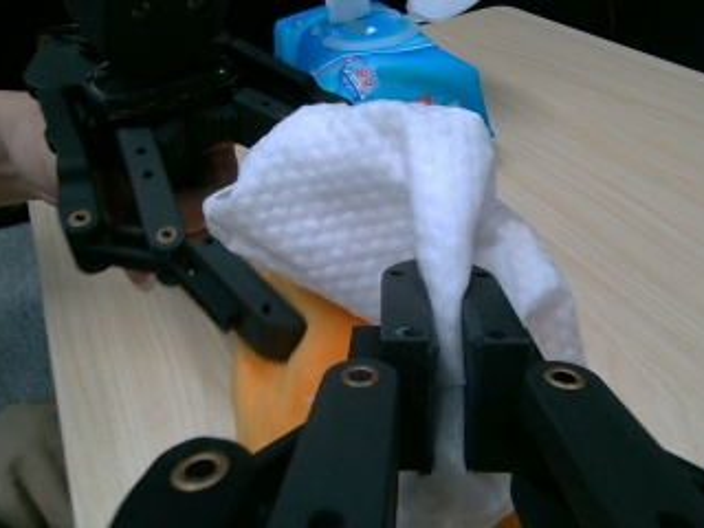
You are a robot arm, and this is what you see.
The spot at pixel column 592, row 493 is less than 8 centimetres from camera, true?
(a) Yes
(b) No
a
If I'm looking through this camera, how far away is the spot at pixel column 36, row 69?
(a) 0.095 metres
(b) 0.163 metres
b
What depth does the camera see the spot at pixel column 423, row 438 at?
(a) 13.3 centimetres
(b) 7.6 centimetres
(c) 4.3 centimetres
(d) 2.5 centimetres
b
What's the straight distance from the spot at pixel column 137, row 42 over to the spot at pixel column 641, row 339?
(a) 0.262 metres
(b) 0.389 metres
a
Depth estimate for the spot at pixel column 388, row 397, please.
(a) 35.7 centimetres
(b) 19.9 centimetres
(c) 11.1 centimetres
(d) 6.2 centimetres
d
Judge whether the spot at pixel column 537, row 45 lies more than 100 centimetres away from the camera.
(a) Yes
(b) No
b
